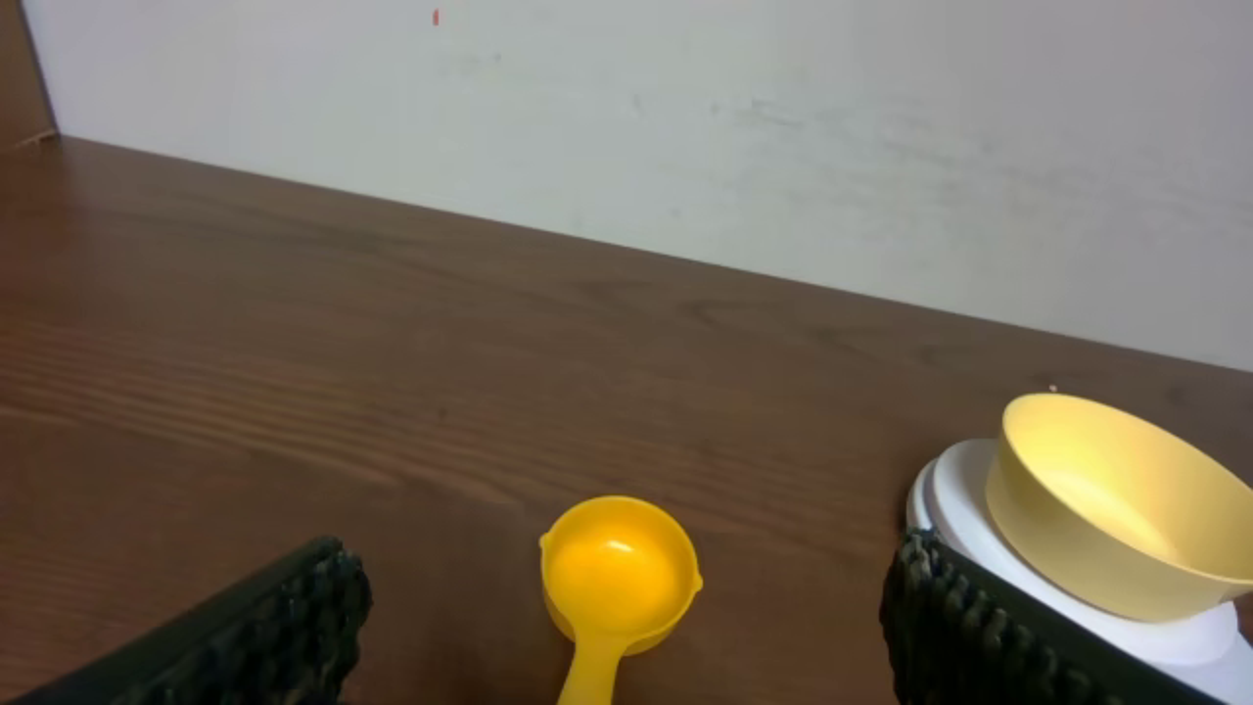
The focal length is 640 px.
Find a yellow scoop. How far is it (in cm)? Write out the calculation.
Pixel: (617, 580)
Edge pixels: (547, 607), (700, 588)
Size in the image = √((700 - 547)² + (607 - 588)²) = 154 px
Real size ≈ 6.1 cm
Distance = focal length × real size / size in the image = 640 × 6.1 / 154 = 25.4 cm
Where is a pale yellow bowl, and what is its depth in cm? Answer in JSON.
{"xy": [1120, 500], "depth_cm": 32.8}
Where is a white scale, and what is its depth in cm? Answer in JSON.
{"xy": [954, 488], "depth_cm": 32.7}
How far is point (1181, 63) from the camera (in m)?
0.515
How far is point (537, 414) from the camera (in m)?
0.376
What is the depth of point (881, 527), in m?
0.346
